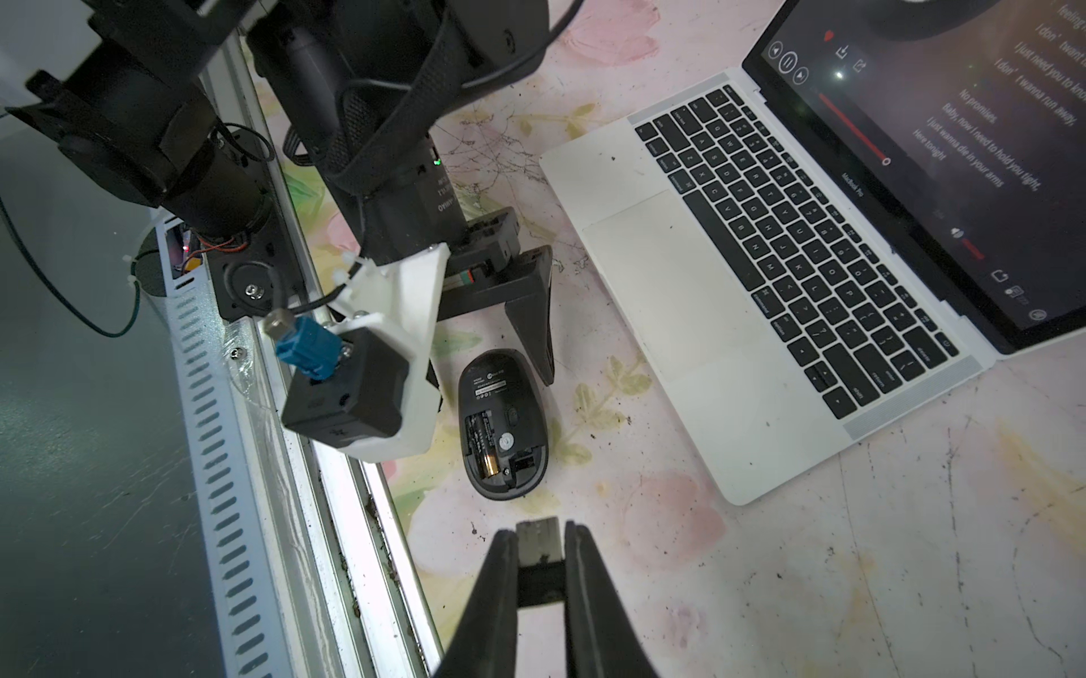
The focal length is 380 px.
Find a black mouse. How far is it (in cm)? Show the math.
Position in the image: (503, 422)
Edge pixels: (459, 428), (544, 420)
Size in pixels = sqrt((544 - 459)**2 + (428 - 420)**2) = 85 px
Actual size ~ 6.0 cm
Depth = focal length * actual size / size in pixels = 380 * 6.0 / 85 = 26.8 cm
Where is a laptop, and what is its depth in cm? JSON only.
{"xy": [827, 220], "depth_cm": 30.4}
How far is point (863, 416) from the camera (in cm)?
25.5
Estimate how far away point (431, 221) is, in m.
0.191
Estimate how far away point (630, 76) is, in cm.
38.3
